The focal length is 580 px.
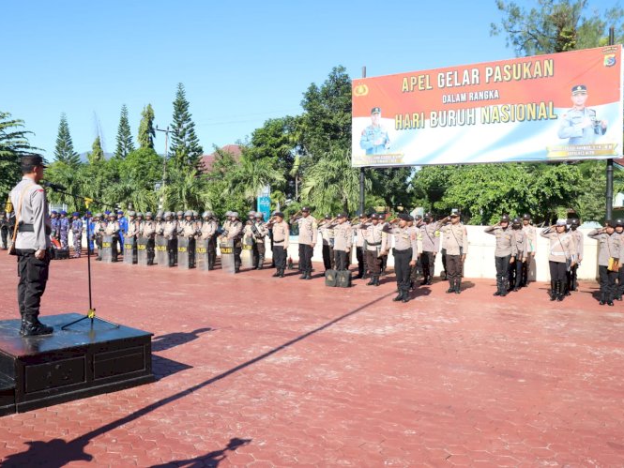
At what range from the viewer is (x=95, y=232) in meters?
22.0

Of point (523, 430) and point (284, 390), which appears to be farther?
point (284, 390)

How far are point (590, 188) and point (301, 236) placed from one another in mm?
14904

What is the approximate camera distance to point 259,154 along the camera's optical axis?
132ft

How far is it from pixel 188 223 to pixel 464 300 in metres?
9.67

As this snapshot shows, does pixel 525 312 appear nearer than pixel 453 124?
Yes

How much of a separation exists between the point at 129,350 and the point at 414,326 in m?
4.83

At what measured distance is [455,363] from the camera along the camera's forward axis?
7.15m

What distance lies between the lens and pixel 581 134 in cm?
1496

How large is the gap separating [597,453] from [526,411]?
952mm

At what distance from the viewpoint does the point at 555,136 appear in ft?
50.2

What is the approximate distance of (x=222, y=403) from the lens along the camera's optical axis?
5.56 metres

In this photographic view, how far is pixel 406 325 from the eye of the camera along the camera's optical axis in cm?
934

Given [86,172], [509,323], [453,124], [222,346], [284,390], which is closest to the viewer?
[284,390]

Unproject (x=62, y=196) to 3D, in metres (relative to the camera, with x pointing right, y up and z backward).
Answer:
(-14.26, 2.14, -32.73)

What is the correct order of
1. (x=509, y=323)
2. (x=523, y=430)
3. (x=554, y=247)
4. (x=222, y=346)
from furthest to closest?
(x=554, y=247)
(x=509, y=323)
(x=222, y=346)
(x=523, y=430)

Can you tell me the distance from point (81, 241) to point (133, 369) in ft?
68.8

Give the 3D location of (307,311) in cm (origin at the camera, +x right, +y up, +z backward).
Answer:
(-9, -142, -1053)

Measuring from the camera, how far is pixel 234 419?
203 inches

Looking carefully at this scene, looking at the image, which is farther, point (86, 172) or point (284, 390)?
point (86, 172)

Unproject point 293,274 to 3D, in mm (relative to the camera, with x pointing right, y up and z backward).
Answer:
(-542, -1163, -16588)

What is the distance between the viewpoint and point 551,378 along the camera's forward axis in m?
6.57

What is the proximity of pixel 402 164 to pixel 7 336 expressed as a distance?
44.3ft
